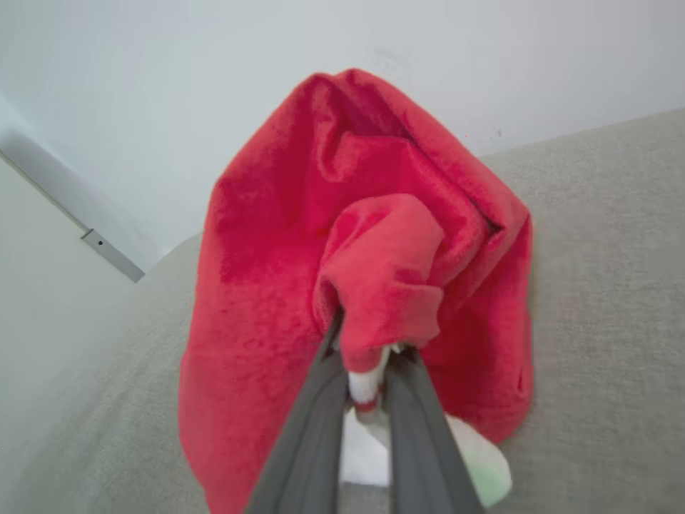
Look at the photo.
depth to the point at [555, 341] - 16 cm
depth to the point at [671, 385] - 12 cm
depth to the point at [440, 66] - 53 cm
